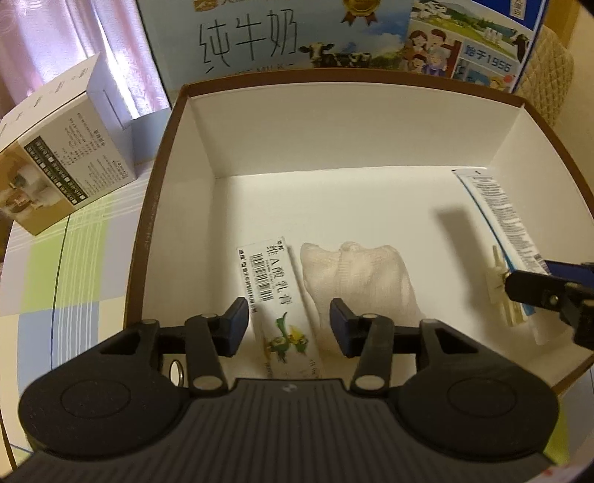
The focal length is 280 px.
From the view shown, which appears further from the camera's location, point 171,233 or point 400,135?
point 400,135

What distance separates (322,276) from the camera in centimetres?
17.7

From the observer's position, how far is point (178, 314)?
5.87 inches

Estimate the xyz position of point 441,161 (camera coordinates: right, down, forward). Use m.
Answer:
(0.175, -0.087, 0.276)

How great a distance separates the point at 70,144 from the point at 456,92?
37.5 centimetres

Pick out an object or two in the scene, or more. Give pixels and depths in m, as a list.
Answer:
- cloth pouch (356, 282): 0.166 m
- tube (501, 219): 0.146 m
- box (156, 208): 0.135 m
- carton (280, 297): 0.192 m

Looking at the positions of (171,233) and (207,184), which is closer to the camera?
(171,233)

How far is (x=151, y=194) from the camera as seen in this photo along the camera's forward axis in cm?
13.3

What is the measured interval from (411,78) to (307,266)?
0.583ft

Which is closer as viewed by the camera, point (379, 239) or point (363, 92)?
point (363, 92)

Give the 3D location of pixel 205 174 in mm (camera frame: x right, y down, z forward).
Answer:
(-77, -57, 242)

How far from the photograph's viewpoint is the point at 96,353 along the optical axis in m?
0.062

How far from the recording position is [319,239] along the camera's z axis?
0.244 meters

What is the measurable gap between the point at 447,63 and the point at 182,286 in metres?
0.417

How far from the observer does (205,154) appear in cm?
24.1

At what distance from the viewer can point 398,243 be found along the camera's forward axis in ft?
0.785

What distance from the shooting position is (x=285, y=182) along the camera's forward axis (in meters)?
0.275

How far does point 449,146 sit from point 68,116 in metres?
0.390
